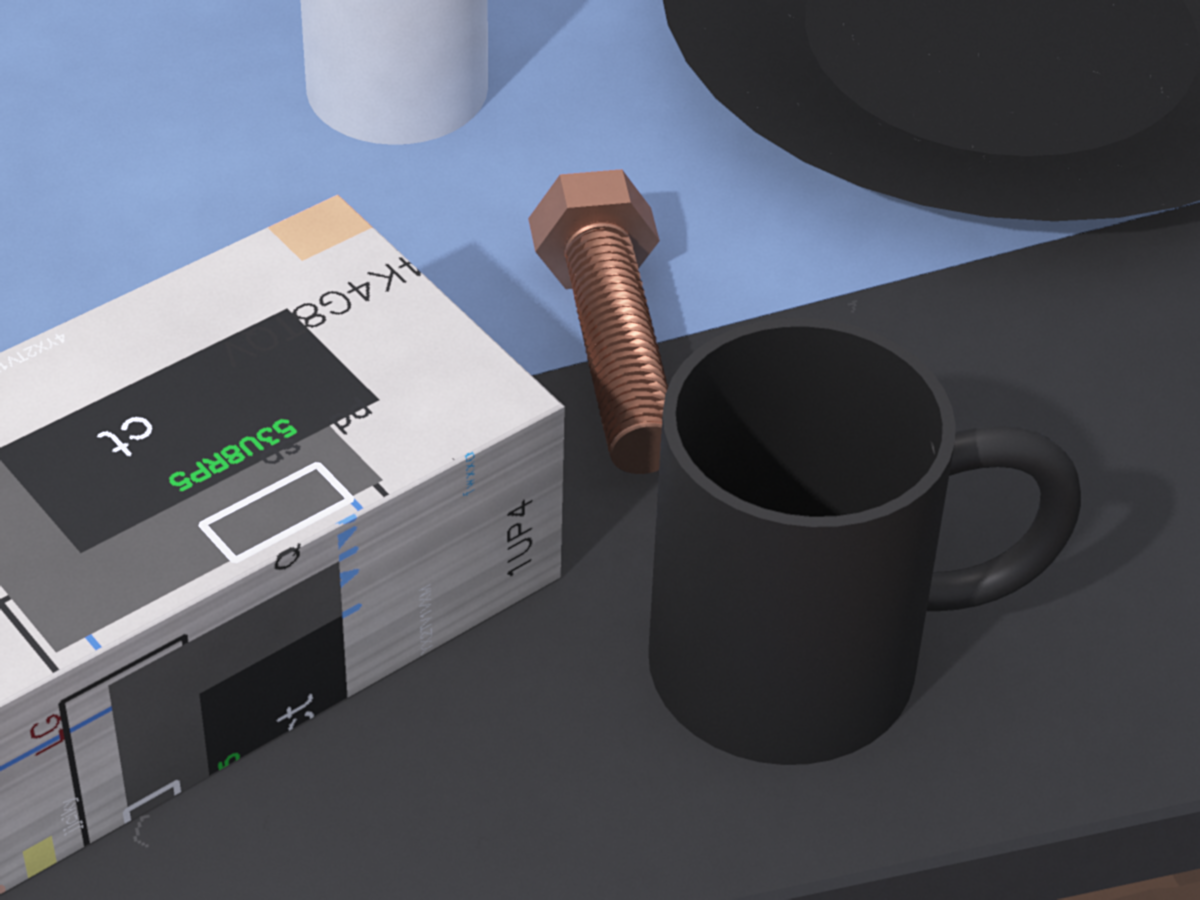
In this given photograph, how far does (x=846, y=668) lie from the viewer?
0.668 m

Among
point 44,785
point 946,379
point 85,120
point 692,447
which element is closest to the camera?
point 44,785

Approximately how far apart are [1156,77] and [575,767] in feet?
1.067

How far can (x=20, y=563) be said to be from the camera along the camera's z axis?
64.4 cm

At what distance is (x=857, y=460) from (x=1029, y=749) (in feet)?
0.274

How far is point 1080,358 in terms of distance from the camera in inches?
31.28

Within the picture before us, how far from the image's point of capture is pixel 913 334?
0.800 m

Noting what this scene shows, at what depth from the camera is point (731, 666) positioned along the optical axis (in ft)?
2.199

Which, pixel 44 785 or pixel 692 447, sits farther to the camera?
pixel 692 447

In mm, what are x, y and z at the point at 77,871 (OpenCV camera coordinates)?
(-124, 100, 664)

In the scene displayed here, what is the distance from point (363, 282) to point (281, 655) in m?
0.102

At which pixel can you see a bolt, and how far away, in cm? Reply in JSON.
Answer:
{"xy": [610, 302], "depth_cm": 76.9}

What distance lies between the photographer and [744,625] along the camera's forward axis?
658 mm

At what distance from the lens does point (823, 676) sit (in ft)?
2.190

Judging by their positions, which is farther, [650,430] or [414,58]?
[414,58]

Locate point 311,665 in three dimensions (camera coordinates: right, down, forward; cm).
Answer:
(-7.0, 5.3, 68.3)

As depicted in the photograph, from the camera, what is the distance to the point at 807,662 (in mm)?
663

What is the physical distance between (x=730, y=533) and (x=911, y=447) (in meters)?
0.065
